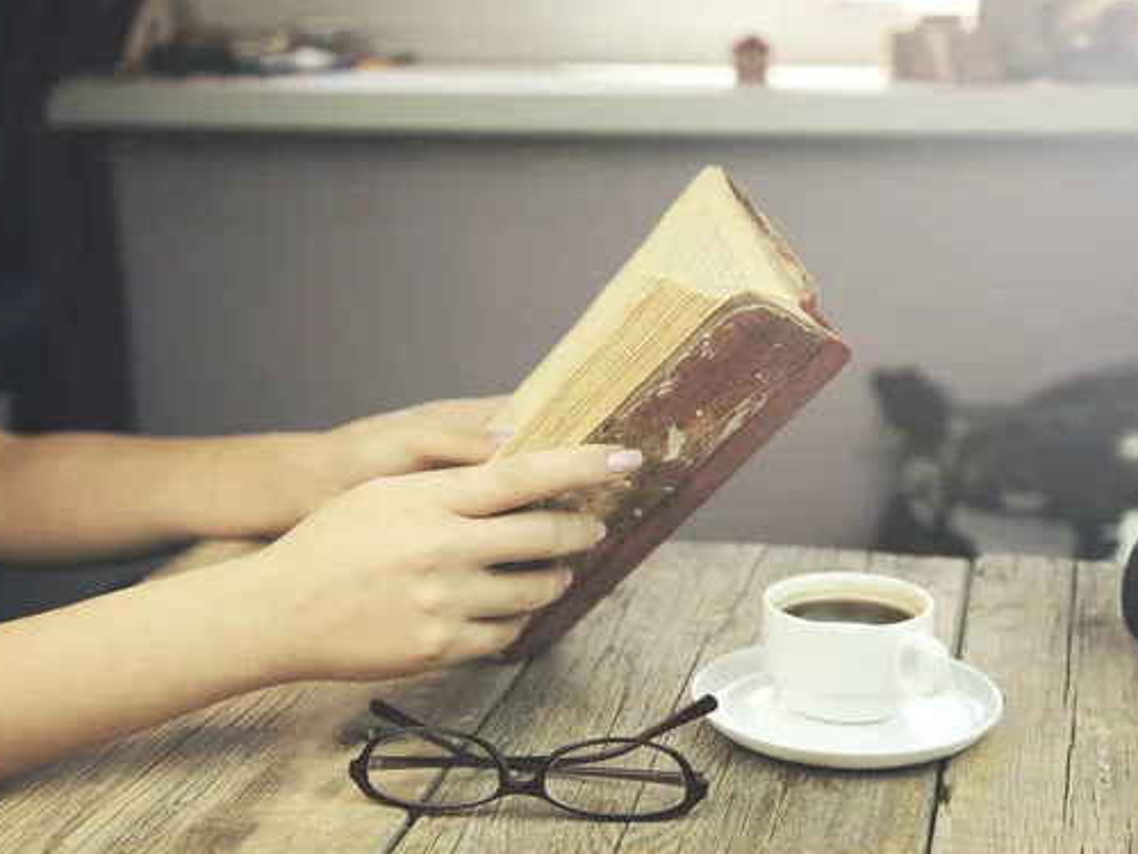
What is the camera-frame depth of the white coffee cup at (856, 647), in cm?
89.0
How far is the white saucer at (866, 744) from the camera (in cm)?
90.5
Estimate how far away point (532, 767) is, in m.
0.862
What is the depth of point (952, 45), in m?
2.123
